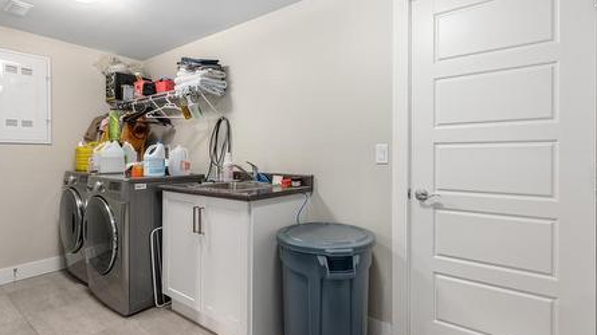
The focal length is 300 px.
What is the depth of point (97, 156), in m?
2.617
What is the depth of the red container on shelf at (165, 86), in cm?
276.4
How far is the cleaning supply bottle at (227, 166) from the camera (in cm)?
241.1
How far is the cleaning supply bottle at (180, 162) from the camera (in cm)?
247.7
